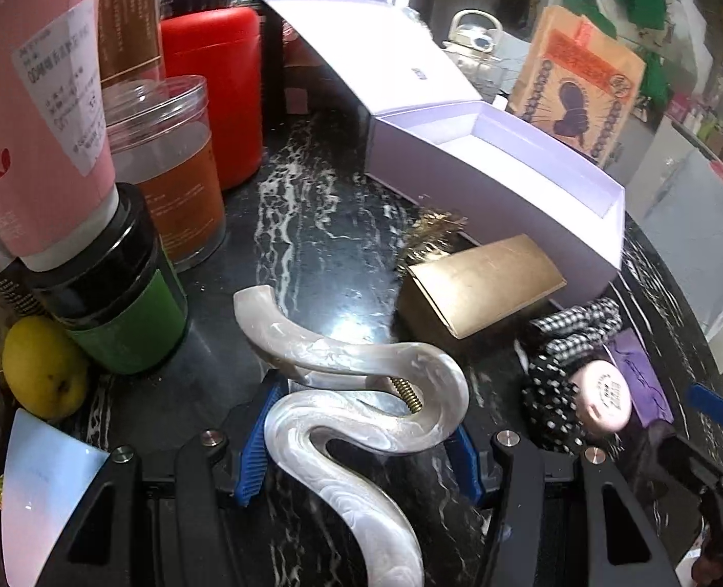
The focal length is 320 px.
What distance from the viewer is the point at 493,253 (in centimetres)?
17.0

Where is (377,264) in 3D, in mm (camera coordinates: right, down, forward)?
(11, -19, 205)

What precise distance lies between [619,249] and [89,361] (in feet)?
1.15

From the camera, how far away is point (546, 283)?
0.537 feet

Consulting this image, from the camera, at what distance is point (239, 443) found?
0.07 m

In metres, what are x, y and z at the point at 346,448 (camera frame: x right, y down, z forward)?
(-0.007, 0.072, 0.133)

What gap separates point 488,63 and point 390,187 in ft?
1.24

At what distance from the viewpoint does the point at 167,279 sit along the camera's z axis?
13.2 cm

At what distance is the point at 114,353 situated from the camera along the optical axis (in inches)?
4.49

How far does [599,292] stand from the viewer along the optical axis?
17.2 centimetres

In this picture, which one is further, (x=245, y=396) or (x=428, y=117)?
(x=428, y=117)

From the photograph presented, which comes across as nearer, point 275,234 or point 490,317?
point 490,317

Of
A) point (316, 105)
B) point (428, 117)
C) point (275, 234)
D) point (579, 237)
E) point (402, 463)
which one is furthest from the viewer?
point (316, 105)

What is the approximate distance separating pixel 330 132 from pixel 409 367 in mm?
316

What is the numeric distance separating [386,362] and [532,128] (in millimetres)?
380

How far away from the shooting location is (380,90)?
0.24 meters

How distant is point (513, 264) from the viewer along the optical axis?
0.17 meters

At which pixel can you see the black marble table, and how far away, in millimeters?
(306, 235), 214 millimeters

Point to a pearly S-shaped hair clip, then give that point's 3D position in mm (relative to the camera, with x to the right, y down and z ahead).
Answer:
(358,410), at (-1, 34, 88)
